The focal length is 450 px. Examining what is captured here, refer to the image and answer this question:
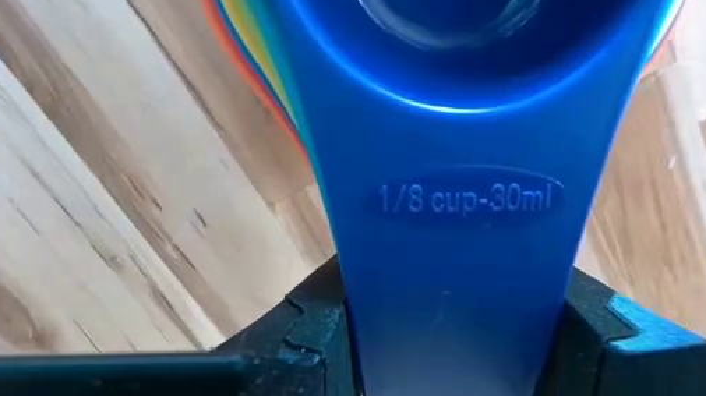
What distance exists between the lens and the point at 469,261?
7.0 cm

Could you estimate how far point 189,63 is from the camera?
0.457ft

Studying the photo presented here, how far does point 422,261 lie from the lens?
2.79 inches

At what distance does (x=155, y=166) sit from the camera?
0.501ft

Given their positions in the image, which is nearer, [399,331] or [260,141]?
[399,331]

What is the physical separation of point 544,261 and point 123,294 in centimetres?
15.5

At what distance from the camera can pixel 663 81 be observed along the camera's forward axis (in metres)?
0.125

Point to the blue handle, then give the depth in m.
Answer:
(455, 208), 0.066 m

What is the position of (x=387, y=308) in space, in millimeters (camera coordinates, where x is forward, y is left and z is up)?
(76, -6, -18)

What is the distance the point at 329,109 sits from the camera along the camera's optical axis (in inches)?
2.47

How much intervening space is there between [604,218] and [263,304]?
4.80 inches

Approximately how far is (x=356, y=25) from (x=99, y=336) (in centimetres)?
16.7

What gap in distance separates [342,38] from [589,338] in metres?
0.055

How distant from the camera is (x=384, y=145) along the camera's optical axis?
6.4 cm

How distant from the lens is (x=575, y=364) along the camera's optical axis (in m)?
0.065

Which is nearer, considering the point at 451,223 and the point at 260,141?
the point at 451,223

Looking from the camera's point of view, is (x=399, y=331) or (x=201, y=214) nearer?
(x=399, y=331)

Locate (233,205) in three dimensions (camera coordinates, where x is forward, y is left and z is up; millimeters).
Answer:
(155, 39, -2)
